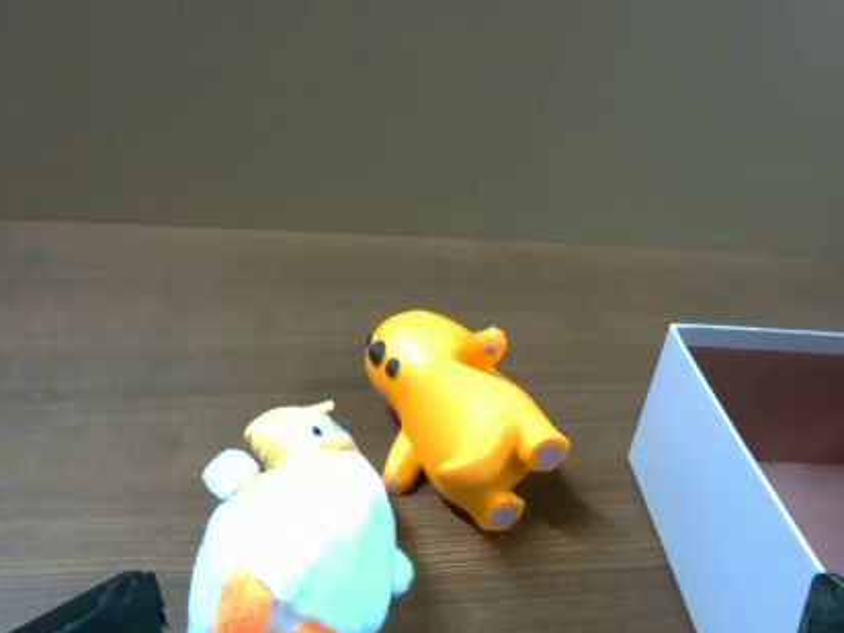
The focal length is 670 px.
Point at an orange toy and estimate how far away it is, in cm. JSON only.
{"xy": [476, 437], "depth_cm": 30.6}
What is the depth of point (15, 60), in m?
0.485
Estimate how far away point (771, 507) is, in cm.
24.2
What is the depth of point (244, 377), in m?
0.411
